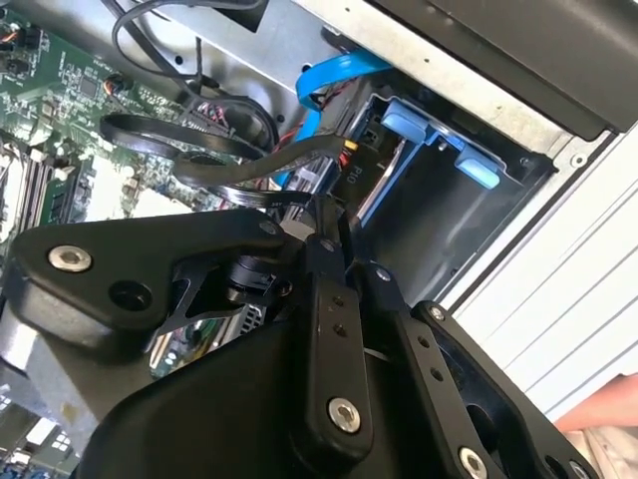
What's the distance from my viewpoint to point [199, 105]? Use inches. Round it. 11 inches
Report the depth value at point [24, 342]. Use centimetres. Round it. 7 centimetres
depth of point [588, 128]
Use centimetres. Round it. 12 centimetres
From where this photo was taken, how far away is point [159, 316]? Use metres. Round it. 0.07 metres
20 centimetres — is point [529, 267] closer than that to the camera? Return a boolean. False
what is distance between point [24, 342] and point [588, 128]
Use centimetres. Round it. 16 centimetres
